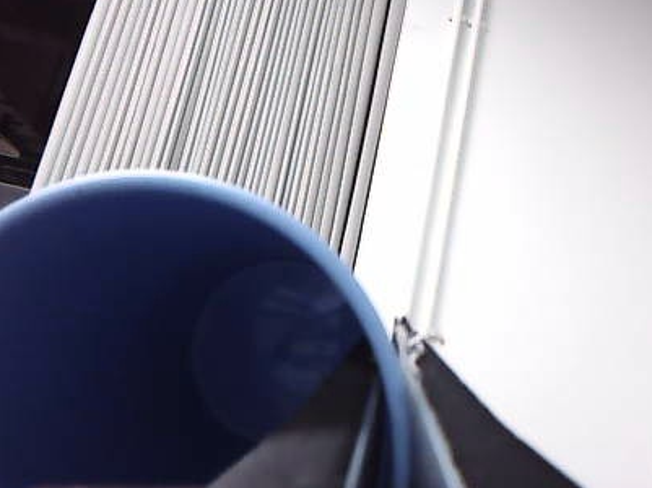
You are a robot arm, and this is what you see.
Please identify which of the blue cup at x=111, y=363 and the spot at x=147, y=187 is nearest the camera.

The spot at x=147, y=187, by the look of it.

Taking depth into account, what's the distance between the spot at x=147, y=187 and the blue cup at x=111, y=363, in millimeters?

60 mm

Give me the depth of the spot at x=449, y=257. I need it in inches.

Estimated at 52.4 in.

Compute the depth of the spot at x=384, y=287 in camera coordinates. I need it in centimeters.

That's 132.8 cm.

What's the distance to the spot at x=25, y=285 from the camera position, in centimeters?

Around 13.7 cm.

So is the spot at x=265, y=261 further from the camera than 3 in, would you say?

yes

